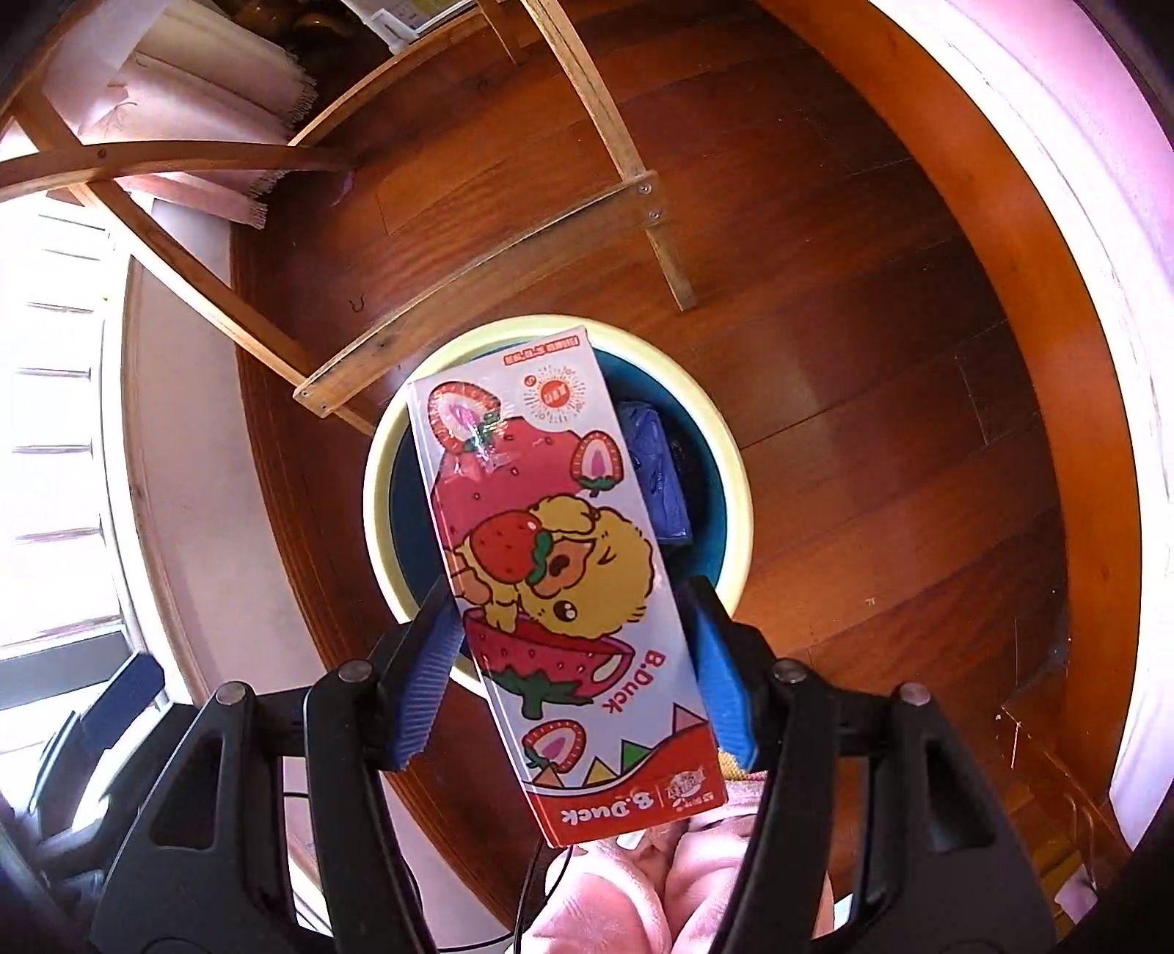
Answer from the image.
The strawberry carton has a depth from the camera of 0.11m.
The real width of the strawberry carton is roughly 0.05m.
